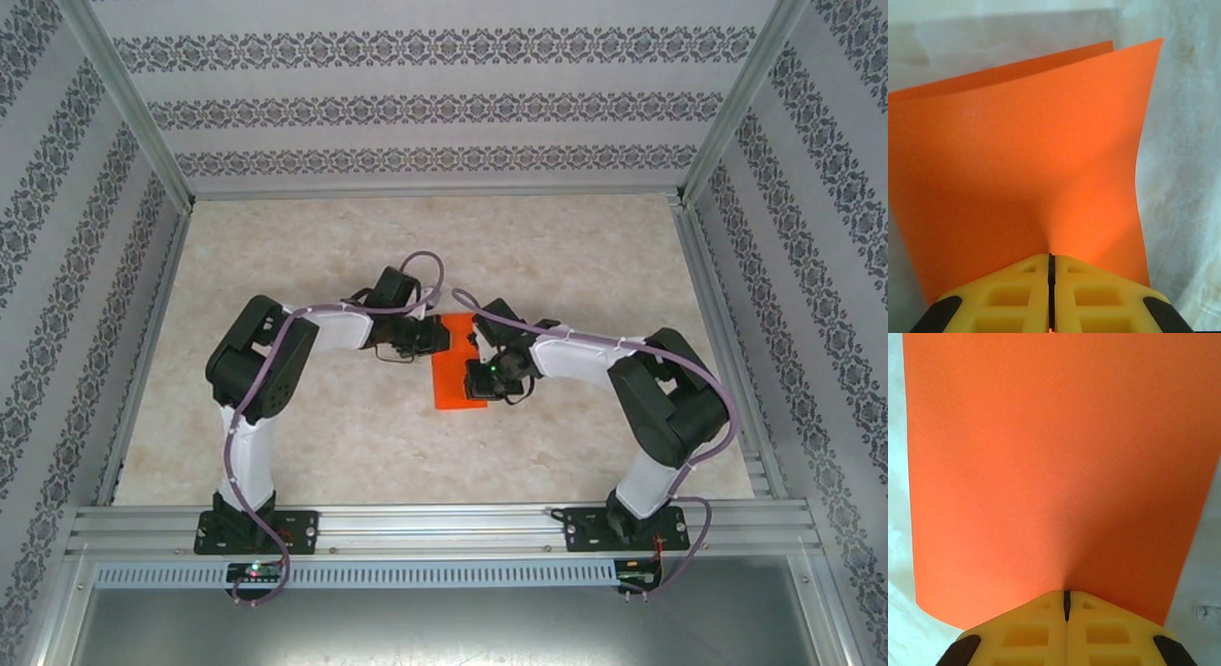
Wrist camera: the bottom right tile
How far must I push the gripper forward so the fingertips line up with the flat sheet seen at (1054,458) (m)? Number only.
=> 0.008
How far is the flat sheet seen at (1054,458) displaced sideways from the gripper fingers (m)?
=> left: 0.004
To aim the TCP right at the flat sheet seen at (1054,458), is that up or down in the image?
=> up
